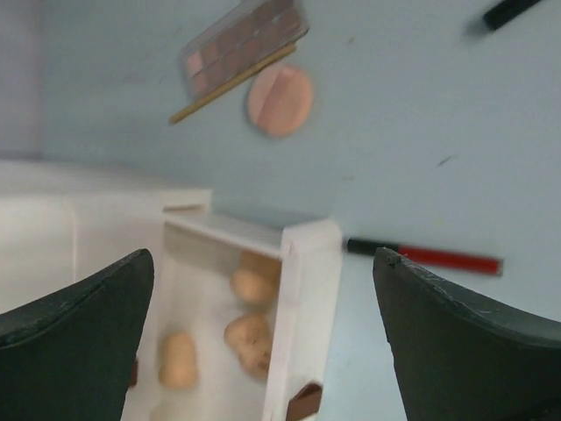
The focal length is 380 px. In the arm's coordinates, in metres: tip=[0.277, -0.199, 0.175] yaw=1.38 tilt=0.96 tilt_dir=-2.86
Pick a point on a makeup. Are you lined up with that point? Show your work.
Makeup: pixel (266, 24)
Where the gripper would land if lowered straight down: (382, 223)
Offset right in the image ≈ -0.098 m
Offset up in the image ≈ 0.166 m
Image right, in the arm's axes = (cos(yaw), sin(yaw)) = (cos(1.38), sin(1.38)) = (0.190, 0.982)
Image up, in the arm's axes = (-sin(yaw), cos(yaw)) = (-0.982, 0.190)
Move = offset right * image right + offset up * image up = -0.098 * (0.190, 0.982) + 0.166 * (-0.982, 0.190) = (-0.182, -0.065) m
Target = tip + move = (0.277, -0.199) + (-0.182, -0.065) = (0.095, -0.264) m
Length of the move = sqrt((-0.182)^2 + (-0.065)^2) = 0.193 m
Lined up (within 0.02 m)? 0.193 >= 0.02, so no
